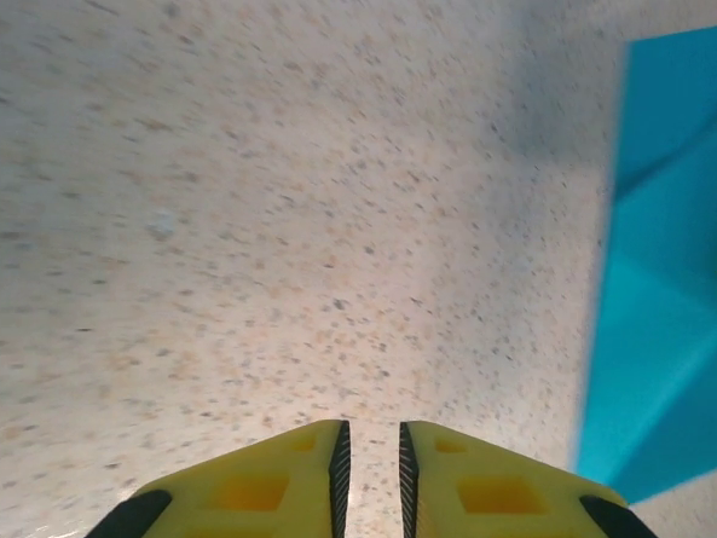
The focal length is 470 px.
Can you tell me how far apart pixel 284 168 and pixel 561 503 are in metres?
0.146

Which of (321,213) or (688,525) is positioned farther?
(688,525)

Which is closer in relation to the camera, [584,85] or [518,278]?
[518,278]

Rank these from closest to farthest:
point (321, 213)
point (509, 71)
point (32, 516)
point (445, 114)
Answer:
point (32, 516)
point (321, 213)
point (445, 114)
point (509, 71)

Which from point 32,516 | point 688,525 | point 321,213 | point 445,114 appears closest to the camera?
point 32,516

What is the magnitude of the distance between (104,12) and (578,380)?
0.959 feet

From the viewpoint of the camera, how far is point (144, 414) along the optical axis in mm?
153

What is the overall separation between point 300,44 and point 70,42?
77mm

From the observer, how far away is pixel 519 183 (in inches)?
9.81

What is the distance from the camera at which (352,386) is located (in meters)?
0.195

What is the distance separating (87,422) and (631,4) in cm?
38.2

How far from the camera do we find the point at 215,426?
16.5 cm

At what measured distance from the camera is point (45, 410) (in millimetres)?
138

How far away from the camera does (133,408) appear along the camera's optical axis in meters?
0.151

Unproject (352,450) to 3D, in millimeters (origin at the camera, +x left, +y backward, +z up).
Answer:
(2, -196, -76)

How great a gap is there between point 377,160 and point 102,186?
10.5 cm

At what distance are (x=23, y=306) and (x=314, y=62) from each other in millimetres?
130

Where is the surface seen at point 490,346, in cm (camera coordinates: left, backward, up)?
(-6.8, -24.0, -4.0)

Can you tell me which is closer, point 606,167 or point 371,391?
point 371,391

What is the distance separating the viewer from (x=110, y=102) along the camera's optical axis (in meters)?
0.146

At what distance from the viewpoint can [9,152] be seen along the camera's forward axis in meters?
0.133

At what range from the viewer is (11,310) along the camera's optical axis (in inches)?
5.27

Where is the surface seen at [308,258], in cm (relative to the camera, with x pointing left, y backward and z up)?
(1.9, -18.3, 0.4)
